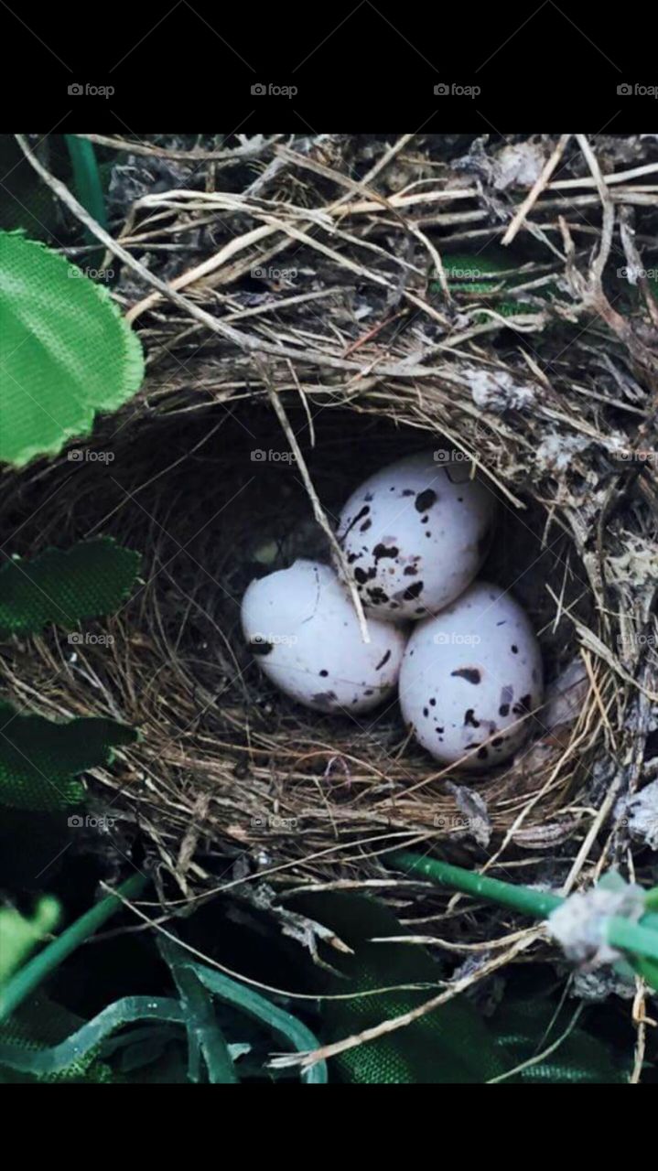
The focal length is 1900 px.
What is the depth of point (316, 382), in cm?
18.6
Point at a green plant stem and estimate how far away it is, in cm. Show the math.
Position in the image: (478, 886)
Edge pixels: (389, 857), (555, 908)
Span in the image = sqrt((555 - 389)**2 + (908 - 857)**2) = 174 px
Physical span ~ 1.6 cm
Distance from the camera = focal length * physical span / span in the image = 1900 * 1.6 / 174 = 17.5 cm
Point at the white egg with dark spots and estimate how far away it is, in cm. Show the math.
Position in the image: (472, 678)
Edge pixels: (460, 765), (489, 585)
Span in the image = sqrt((489 - 460)**2 + (765 - 585)**2) = 182 px
Physical span ~ 1.9 cm
Distance from the camera = focal length * physical span / span in the image = 1900 * 1.9 / 182 = 19.8 cm
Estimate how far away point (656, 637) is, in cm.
18.0
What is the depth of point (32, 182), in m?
0.180
